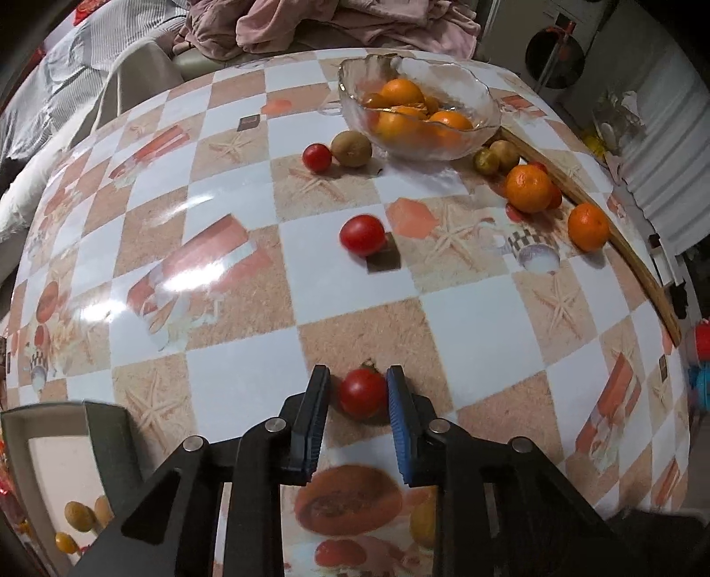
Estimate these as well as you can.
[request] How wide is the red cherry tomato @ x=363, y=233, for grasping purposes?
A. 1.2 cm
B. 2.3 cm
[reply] B.
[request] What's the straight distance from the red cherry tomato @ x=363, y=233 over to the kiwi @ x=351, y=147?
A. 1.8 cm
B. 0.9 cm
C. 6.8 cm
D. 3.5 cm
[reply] C.
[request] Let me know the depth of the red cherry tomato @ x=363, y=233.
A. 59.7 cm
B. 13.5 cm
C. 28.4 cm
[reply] B.
